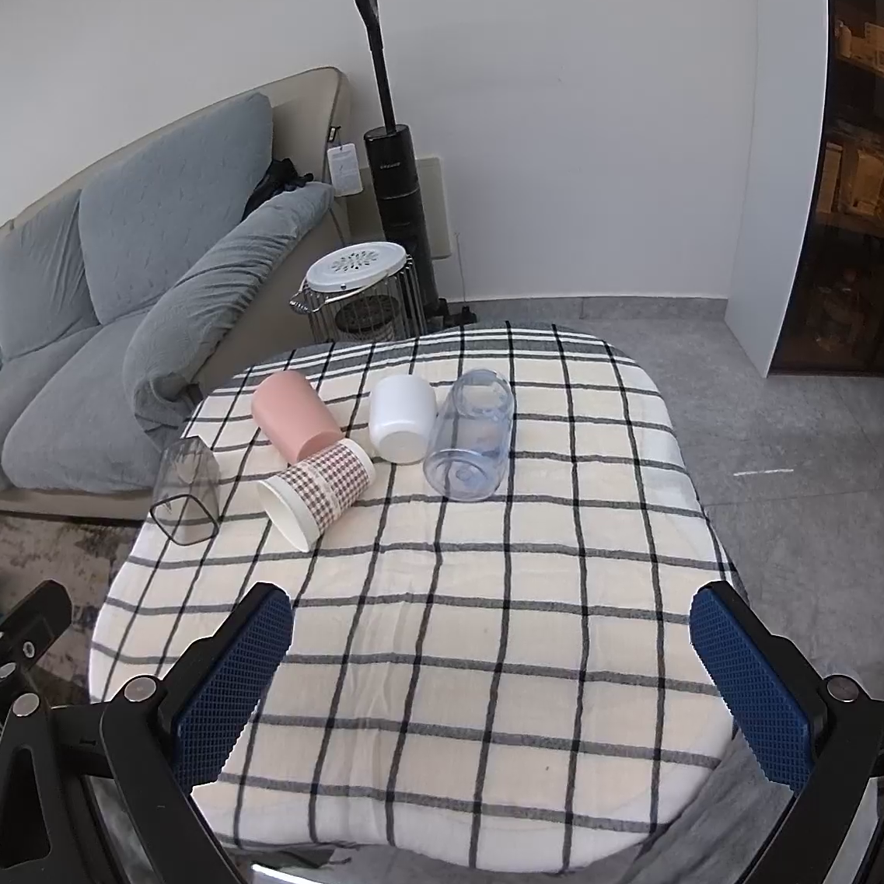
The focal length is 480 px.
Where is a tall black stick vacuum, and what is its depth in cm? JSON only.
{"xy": [390, 148], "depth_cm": 92.1}
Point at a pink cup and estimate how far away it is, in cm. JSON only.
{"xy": [287, 408], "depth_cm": 44.7}
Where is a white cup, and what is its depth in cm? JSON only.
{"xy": [403, 401], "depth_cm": 44.1}
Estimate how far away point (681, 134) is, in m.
1.070
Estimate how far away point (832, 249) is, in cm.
100.2
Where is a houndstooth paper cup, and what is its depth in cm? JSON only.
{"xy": [309, 496], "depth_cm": 37.4}
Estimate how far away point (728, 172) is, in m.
1.130
